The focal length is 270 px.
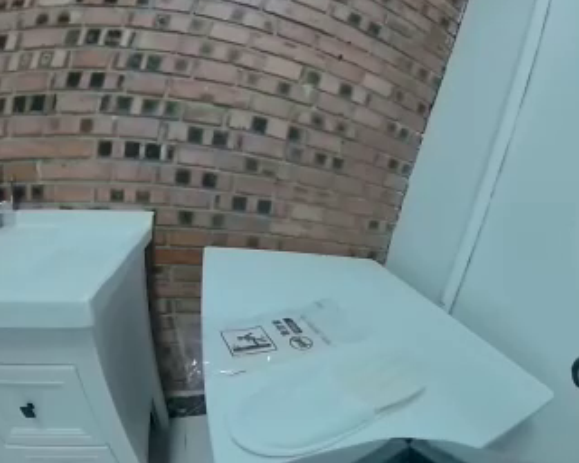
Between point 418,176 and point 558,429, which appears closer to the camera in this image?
point 558,429

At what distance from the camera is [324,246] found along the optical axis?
103.5 centimetres

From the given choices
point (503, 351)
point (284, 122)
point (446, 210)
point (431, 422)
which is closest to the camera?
point (431, 422)

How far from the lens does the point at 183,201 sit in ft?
2.952

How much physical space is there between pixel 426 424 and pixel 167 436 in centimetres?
114.1

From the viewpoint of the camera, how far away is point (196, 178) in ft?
2.920

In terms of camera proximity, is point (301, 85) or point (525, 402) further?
point (301, 85)

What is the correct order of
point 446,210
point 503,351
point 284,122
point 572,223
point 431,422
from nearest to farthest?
1. point 431,422
2. point 572,223
3. point 503,351
4. point 446,210
5. point 284,122

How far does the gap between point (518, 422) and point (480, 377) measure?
0.121 m

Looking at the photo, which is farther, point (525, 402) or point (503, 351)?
point (503, 351)

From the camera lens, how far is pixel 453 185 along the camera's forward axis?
2.579 feet

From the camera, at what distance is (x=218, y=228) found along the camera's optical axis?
3.086ft

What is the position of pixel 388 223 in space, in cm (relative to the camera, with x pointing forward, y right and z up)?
(106.5, 38.2, 4.4)

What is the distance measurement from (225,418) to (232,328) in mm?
198

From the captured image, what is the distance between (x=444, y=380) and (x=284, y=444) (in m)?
0.294

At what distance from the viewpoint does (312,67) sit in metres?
0.865

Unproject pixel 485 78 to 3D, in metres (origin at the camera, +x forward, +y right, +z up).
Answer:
(0.718, 0.560, 0.541)

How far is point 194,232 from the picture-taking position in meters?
0.928

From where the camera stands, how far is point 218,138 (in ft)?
2.870

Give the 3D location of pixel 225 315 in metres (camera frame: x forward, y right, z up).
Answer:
(0.512, -0.123, -0.147)

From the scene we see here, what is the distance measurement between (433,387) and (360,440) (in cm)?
17.5

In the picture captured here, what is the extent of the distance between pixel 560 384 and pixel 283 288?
698 millimetres

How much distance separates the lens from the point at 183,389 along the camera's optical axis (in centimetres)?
105.7
